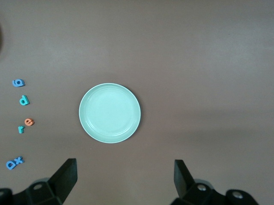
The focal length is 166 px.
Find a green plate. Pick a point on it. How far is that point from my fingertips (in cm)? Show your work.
Where the fingertips would meet: at (127, 163), depth ≈ 16.4 cm
Green plate: at (110, 112), depth ≈ 55.2 cm
Forward = object depth - fingertip depth = 55.2 - 16.4 = 38.8 cm
Right of the fingertips ≈ -8.2 cm
Down from the fingertips ≈ -2.7 cm
Distance = √(forward² + right² + down²) = √(38.8² + (-8.2)² + (-2.7)²) = 39.7 cm
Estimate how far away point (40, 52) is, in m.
0.53
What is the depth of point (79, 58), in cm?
53.1
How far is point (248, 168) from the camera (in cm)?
57.7
